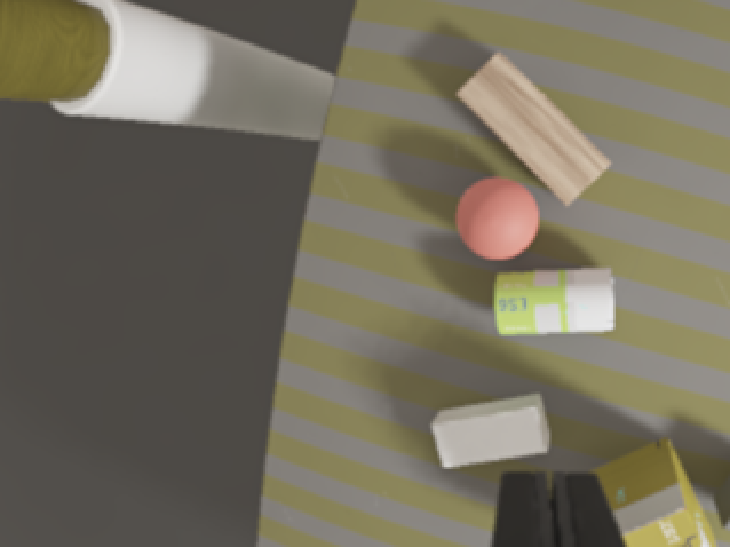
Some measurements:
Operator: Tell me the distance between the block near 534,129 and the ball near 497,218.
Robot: Close to 5.2 cm.
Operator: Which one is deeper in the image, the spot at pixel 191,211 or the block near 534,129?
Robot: The spot at pixel 191,211 is further away.
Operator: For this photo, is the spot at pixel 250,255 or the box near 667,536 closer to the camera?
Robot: I'd say the box near 667,536.
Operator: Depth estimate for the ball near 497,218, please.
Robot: Approximately 30.0 cm.
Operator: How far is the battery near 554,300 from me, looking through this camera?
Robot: Roughly 30.6 cm.
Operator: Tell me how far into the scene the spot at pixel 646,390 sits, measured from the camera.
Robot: It's about 32.5 cm away.
